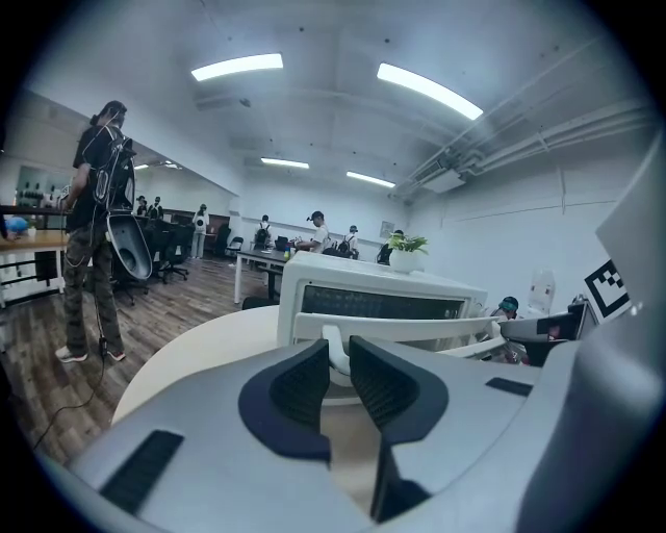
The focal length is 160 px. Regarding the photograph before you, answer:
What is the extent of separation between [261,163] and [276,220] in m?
1.80

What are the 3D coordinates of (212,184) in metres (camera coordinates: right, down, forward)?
(-3.185, -2.059, 3.255)

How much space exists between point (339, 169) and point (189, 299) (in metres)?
4.44

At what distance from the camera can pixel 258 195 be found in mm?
4238

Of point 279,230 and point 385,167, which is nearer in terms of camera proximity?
point 385,167

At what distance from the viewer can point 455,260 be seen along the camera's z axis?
267.3 cm

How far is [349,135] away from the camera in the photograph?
8.892 feet

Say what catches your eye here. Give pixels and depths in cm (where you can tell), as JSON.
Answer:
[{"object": "handle bar", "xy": [417, 330], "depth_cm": 15.4}, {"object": "white door handle", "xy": [336, 350]}]

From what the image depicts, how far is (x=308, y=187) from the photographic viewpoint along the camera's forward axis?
4.33 meters

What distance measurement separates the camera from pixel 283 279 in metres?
0.18

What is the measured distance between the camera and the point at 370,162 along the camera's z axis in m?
3.50

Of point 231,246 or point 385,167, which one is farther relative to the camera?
point 231,246

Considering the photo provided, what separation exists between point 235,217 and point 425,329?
5.46m

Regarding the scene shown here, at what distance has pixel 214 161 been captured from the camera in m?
2.77

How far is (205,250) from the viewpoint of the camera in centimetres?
413.5

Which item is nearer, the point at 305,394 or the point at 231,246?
the point at 305,394

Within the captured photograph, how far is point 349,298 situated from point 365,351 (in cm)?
11.9

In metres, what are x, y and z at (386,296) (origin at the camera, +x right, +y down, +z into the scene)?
(0.074, 0.047, 0.215)
